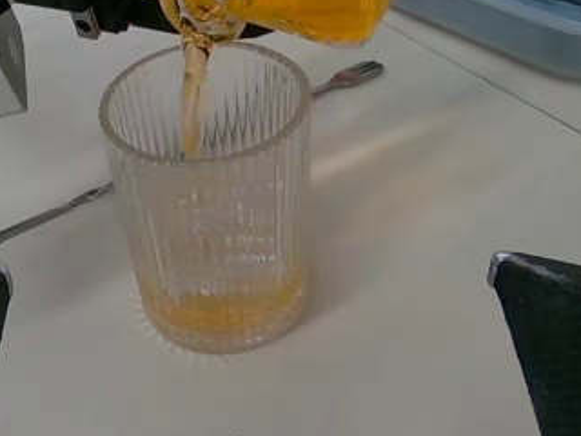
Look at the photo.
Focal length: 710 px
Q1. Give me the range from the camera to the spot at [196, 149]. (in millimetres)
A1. 269 mm.

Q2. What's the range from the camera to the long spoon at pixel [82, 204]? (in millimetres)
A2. 326 mm.

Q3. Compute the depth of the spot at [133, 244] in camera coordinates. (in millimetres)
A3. 251 mm.

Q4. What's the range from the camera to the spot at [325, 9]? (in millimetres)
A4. 222 mm.

